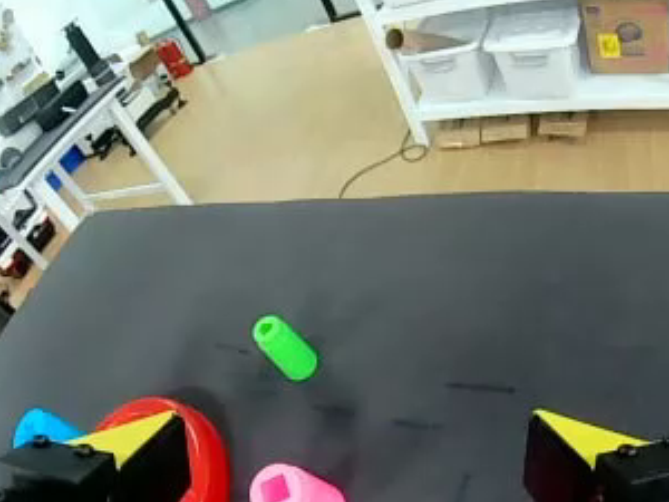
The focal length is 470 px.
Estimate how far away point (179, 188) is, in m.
2.17
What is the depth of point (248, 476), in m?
0.31
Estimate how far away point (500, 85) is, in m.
1.53
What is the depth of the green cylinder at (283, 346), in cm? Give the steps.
Physical size: about 5.5 cm
Endpoints: (258, 321), (310, 373)
Apparent size = sqrt((310 - 258)^2 + (373 - 321)^2) = 74 px
Depth = focal length * physical size / apparent size = 470 * 5.5 / 74 = 34.9 cm
